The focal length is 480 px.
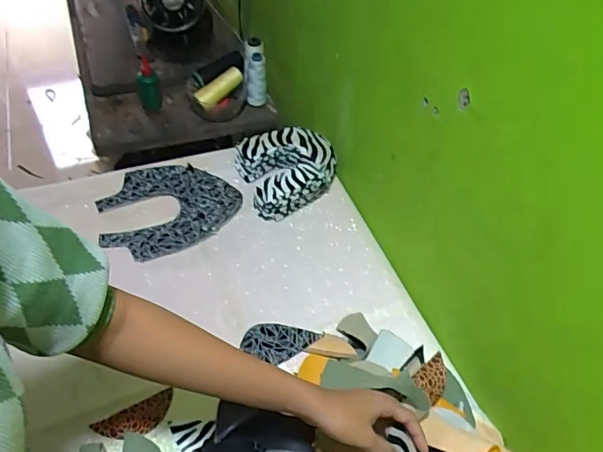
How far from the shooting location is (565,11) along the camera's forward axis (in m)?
0.448

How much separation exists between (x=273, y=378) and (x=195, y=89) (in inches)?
26.60

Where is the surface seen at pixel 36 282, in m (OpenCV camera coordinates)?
(-0.174, 0.037, 0.318)

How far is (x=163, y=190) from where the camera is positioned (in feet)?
2.767

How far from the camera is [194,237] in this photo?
31.27 inches

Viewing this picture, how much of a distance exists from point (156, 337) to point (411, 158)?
476 mm

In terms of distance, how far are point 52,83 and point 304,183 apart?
5.512 ft

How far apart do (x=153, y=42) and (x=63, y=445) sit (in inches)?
33.52

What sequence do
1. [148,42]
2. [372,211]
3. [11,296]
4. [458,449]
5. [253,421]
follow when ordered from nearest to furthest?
[11,296] < [458,449] < [253,421] < [372,211] < [148,42]

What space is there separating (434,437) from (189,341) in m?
0.313

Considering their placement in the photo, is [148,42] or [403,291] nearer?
[403,291]

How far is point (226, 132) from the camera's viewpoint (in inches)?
39.50

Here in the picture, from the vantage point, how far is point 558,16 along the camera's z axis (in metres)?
0.455

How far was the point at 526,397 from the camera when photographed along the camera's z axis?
610mm

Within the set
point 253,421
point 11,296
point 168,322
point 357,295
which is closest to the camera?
point 11,296

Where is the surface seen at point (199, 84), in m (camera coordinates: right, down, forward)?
(-0.206, -0.284, 0.970)

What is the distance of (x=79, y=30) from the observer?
43.73 inches

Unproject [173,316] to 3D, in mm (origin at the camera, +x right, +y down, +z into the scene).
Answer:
(-120, 85, 453)

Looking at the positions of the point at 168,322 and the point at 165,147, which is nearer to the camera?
the point at 168,322

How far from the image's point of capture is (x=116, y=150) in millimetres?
919

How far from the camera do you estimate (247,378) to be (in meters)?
0.466

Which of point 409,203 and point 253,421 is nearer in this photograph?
point 253,421

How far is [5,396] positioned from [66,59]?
6.537 ft
